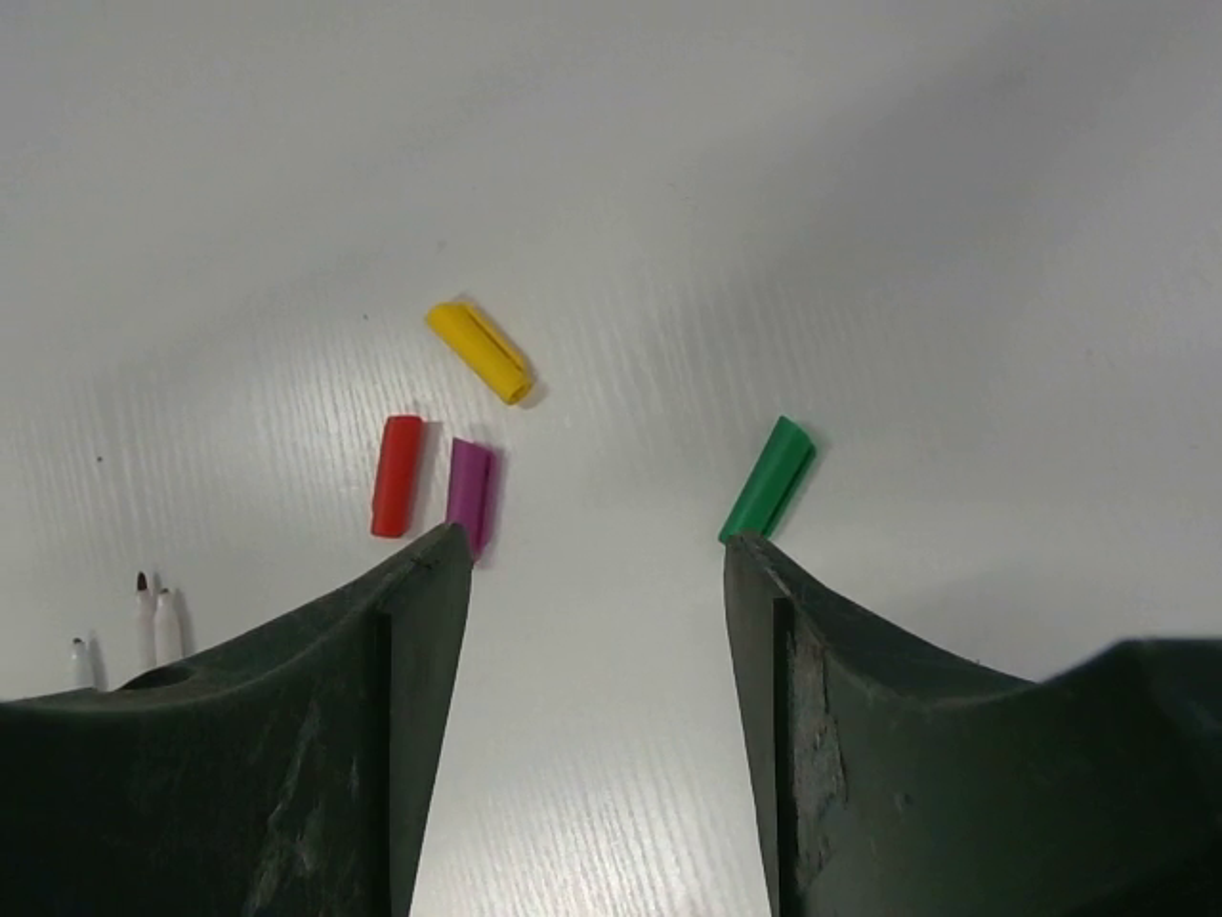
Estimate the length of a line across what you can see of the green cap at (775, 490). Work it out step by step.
True size ≈ 1.4 cm
Edge pixels: (748, 476), (791, 498)
Apparent size = sqrt((791 - 748)^2 + (498 - 476)^2) = 48 px
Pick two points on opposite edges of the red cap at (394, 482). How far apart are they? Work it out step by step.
True size ≈ 4.2 cm
Edge pixels: (386, 537), (405, 415)
Apparent size = sqrt((405 - 386)^2 + (537 - 415)^2) = 123 px
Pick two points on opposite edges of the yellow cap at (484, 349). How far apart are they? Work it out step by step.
True size ≈ 4.3 cm
Edge pixels: (439, 304), (528, 393)
Apparent size = sqrt((528 - 439)^2 + (393 - 304)^2) = 126 px
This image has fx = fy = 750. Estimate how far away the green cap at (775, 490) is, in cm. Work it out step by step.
Depth = focal length * true size / apparent size = 750 * 1.4 / 48 = 21.9 cm
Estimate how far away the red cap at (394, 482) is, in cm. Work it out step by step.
Depth = focal length * true size / apparent size = 750 * 4.2 / 123 = 25.6 cm
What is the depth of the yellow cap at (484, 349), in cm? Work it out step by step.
Depth = focal length * true size / apparent size = 750 * 4.3 / 126 = 25.6 cm
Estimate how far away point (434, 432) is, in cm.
25.7
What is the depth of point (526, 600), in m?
0.25
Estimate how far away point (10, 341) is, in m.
0.31
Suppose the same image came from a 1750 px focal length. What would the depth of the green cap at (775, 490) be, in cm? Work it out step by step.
Depth = focal length * true size / apparent size = 1750 * 1.4 / 48 = 51.0 cm
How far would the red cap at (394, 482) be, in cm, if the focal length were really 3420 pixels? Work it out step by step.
Depth = focal length * true size / apparent size = 3420 * 4.2 / 123 = 116.8 cm
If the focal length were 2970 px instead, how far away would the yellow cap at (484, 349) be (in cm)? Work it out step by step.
Depth = focal length * true size / apparent size = 2970 * 4.3 / 126 = 101.4 cm
